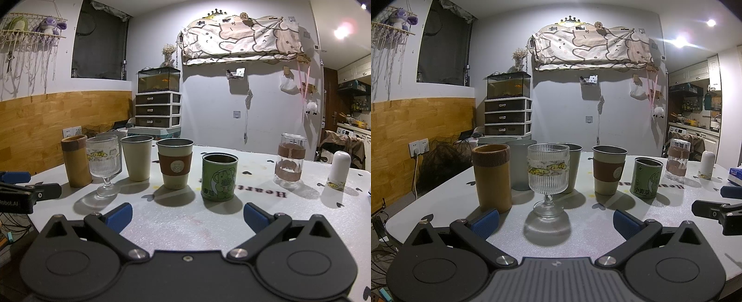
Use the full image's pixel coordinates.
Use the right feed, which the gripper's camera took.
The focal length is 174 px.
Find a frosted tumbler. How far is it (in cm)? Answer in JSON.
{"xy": [520, 163], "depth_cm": 38.1}
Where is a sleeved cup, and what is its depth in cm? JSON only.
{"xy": [608, 172], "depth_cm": 36.2}
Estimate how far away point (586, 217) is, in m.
0.307
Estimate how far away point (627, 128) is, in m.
1.262
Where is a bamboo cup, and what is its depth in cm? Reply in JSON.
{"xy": [492, 176], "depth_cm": 28.0}
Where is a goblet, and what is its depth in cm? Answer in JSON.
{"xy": [548, 179], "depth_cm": 27.5}
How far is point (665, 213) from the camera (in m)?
0.302
